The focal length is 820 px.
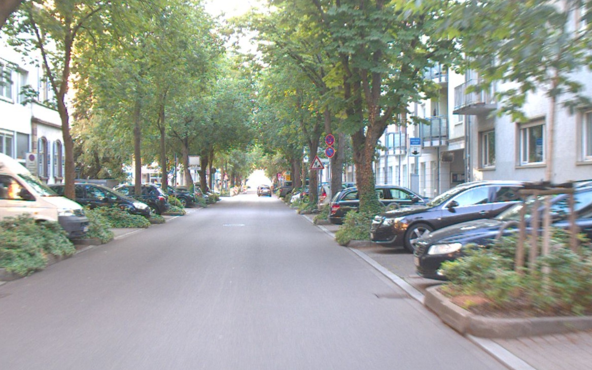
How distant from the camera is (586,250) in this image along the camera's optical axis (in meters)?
10.5

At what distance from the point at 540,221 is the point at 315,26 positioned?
531 inches

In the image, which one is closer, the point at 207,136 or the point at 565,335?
the point at 565,335

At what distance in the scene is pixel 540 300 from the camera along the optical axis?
869cm

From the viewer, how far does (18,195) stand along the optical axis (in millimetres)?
19744

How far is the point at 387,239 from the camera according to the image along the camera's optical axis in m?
18.3

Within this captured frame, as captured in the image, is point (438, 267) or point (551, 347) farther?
point (438, 267)

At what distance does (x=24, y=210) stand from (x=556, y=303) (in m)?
14.3

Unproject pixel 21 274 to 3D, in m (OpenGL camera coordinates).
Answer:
(-4.90, -1.52, -14.50)

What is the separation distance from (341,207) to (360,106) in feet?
18.7

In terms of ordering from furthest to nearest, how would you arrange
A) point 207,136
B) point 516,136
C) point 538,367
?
point 207,136
point 516,136
point 538,367

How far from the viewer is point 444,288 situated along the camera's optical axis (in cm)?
1092

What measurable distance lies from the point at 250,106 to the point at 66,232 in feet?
158

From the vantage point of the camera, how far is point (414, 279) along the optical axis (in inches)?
531

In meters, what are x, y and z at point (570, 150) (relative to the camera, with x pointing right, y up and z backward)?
(7.89, 0.93, -23.69)

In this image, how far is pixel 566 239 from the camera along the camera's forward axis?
10.5 meters

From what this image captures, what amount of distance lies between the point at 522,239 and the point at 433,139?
30.0m

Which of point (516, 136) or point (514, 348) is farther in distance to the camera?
point (516, 136)

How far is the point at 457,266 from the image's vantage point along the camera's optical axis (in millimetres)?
10405

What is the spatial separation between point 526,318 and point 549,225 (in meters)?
1.76

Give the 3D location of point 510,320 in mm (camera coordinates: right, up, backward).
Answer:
(2163, -1306, -8327)

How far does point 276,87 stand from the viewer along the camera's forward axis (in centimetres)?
4047

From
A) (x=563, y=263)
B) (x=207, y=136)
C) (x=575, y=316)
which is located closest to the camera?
(x=575, y=316)
